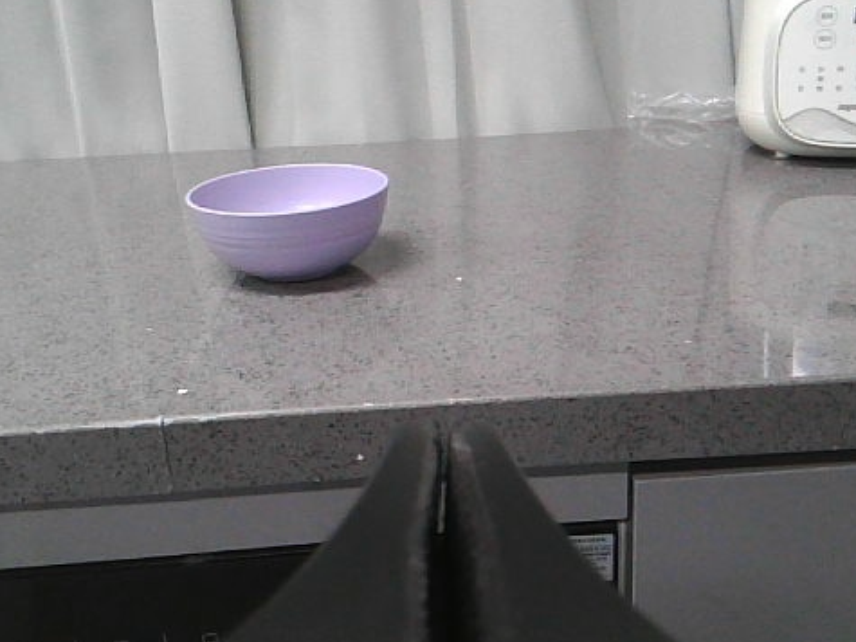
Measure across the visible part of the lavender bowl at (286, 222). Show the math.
Real size ≈ 11.4 cm
Edges: (197, 222), (379, 222)
Size in the image = 379 − 197 = 182 px
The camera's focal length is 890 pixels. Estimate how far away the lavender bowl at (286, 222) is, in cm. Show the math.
Depth = focal length × real size ÷ size in the image = 890 × 11.4 ÷ 182 = 55.7 cm
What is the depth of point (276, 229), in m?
0.54
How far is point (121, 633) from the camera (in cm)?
48.0
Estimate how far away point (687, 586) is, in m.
0.48
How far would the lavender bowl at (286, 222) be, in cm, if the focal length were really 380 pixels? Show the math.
Depth = focal length × real size ÷ size in the image = 380 × 11.4 ÷ 182 = 23.8 cm
